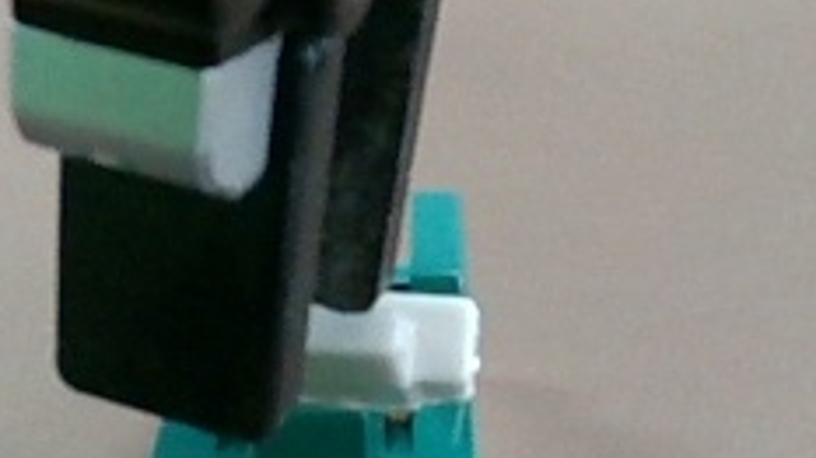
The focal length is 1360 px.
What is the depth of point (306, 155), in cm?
12.0
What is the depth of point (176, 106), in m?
0.104
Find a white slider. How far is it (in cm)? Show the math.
Position in the image: (408, 354)
Opposite edges: (390, 295), (390, 410)
Span in the image = 410 - 295 = 115 px
Physical span ≈ 1.4 cm
Distance from the camera = focal length × physical span / span in the image = 1360 × 1.4 / 115 = 16.6 cm
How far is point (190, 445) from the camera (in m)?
0.180
